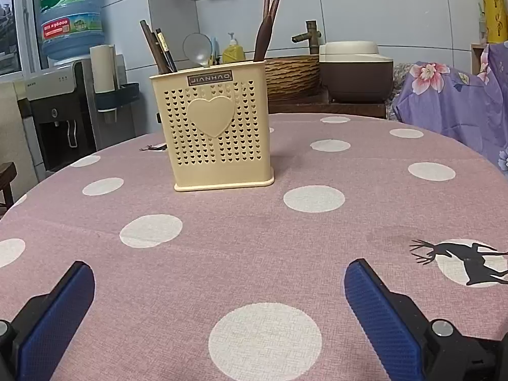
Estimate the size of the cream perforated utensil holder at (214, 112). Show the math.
True span ≈ 15.4 cm
Edges: (206, 68), (222, 188)
Apparent span = sqrt((222 - 206)^2 + (188 - 68)^2) = 121 px
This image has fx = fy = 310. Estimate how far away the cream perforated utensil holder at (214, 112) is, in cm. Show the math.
Distance from the camera = focal length * true span / apparent span = 310 * 15.4 / 121 = 39.5 cm
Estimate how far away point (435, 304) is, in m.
0.166
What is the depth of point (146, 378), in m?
0.155
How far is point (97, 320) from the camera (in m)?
0.206
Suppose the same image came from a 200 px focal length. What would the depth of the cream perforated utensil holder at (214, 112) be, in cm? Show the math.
Distance from the camera = focal length * true span / apparent span = 200 * 15.4 / 121 = 25.5 cm
